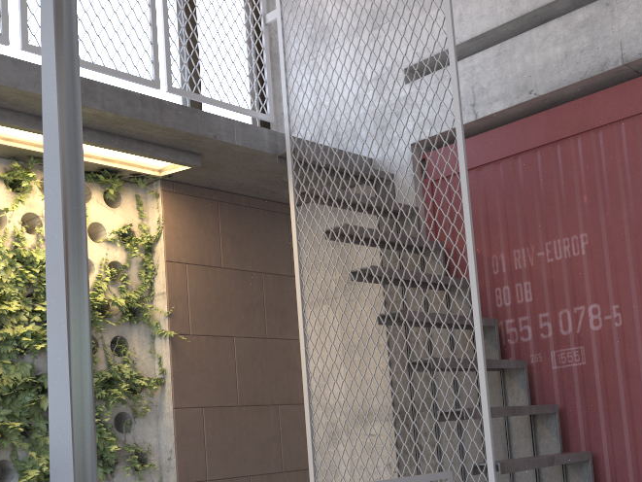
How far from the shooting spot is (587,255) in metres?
5.21

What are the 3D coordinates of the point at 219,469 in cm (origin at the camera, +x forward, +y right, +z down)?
(578, -71, 158)

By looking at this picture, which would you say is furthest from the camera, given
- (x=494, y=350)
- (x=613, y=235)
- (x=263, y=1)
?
(x=263, y=1)

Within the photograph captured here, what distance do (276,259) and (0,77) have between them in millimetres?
2704

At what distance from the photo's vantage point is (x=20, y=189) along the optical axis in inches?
212

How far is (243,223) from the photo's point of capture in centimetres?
645

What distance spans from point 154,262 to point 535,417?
9.07ft

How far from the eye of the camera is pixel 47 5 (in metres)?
1.89

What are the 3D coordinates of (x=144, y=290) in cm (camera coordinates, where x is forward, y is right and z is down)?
(585, -121, 34)

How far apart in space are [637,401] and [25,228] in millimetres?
3960

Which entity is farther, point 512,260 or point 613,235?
point 512,260

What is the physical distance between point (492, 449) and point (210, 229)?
2.83m

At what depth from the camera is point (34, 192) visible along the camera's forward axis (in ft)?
18.0

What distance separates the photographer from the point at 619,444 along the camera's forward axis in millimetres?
4887

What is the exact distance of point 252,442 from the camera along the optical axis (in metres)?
6.04

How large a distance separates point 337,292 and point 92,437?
483 cm

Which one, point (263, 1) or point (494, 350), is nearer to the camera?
point (494, 350)

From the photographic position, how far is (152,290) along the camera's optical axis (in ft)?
19.5

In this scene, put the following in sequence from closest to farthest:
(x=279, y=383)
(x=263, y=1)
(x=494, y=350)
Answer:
1. (x=494, y=350)
2. (x=263, y=1)
3. (x=279, y=383)

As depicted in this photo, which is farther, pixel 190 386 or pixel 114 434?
pixel 190 386

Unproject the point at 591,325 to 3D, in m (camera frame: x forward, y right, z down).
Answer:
(5.12, 1.65, 0.51)

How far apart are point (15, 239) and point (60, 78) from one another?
3710mm

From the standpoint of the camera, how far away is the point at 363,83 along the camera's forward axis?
6.57 meters
